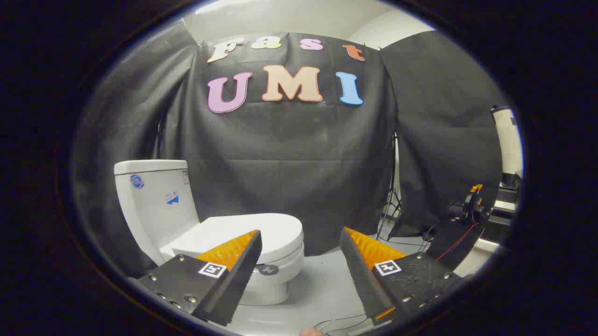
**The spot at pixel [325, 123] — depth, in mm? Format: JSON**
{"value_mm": 844}

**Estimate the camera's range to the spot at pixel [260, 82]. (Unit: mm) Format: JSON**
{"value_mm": 756}

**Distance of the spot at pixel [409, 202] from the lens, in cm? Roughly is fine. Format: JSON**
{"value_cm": 90}

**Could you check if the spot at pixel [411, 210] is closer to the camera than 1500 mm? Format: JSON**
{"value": true}

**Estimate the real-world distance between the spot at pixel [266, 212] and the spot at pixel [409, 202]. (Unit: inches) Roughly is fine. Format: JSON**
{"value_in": 38}

